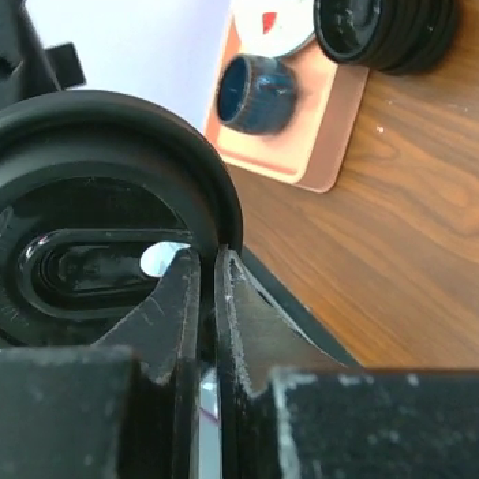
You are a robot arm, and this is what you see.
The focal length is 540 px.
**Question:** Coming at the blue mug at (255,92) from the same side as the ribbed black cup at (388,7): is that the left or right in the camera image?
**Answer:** Right

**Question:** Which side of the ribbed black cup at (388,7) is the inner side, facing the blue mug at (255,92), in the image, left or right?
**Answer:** Left

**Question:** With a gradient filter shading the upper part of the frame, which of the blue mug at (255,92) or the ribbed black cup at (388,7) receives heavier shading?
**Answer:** The ribbed black cup

